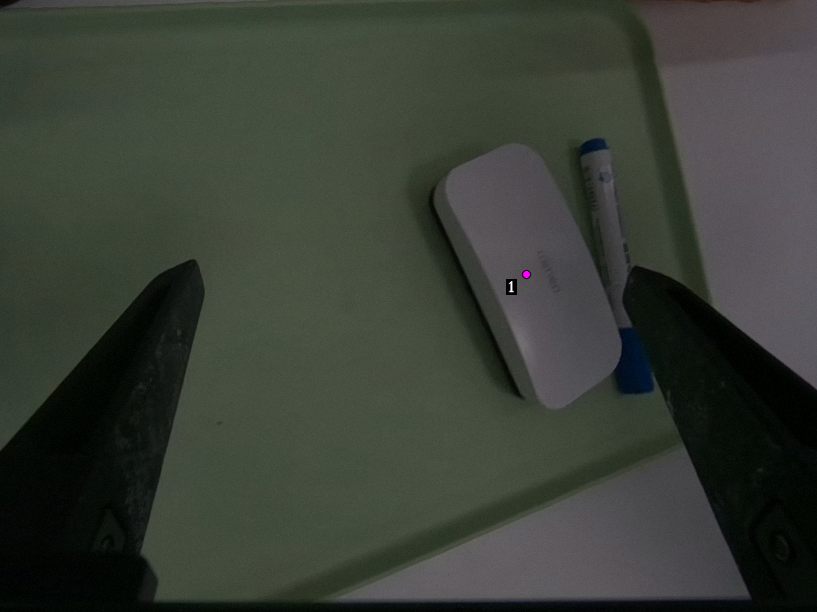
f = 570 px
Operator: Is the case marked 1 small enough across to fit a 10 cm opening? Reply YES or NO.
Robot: YES
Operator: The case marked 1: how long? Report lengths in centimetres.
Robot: 12.9 cm
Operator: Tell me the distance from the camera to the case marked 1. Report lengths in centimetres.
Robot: 27.1 cm
